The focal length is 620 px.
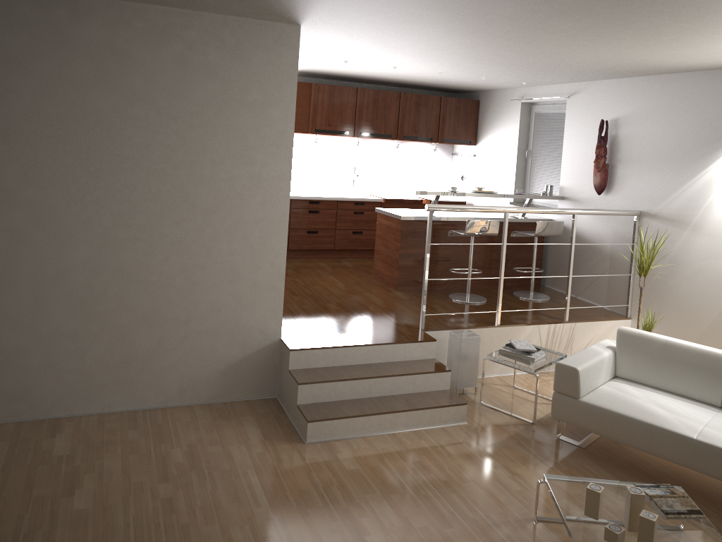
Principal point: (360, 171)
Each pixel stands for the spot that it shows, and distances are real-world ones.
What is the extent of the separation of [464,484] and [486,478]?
0.54ft

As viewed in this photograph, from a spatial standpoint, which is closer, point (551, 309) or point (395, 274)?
point (551, 309)

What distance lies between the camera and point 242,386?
15.1 feet

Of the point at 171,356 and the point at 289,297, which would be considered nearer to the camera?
the point at 171,356

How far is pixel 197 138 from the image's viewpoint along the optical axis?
14.3 ft

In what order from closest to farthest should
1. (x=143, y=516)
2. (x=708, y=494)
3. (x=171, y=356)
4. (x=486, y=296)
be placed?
(x=143, y=516) < (x=708, y=494) < (x=171, y=356) < (x=486, y=296)

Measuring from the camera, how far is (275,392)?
4694 millimetres

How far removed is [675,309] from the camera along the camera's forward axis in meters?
5.55

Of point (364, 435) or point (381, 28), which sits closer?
point (364, 435)

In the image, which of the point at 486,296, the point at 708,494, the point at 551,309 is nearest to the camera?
the point at 708,494

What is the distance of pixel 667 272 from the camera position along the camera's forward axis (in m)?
5.65

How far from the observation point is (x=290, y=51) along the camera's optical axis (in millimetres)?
4553

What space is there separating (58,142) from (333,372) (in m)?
2.46

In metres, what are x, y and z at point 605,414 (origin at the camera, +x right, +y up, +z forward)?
(1.57, -1.55, 3.96)

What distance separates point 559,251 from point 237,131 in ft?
13.8

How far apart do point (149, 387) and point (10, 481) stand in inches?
42.4

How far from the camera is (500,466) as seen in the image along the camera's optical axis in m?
3.88

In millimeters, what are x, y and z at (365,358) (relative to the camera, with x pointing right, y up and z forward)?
(35, -1415, 4682)

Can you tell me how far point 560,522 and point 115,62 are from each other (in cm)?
385

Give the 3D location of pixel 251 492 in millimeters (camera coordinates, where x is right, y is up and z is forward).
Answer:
(-606, -1772, 3413)

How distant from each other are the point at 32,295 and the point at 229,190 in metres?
1.43

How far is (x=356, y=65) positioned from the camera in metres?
6.74

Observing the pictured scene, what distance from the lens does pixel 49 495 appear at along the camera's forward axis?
3268mm
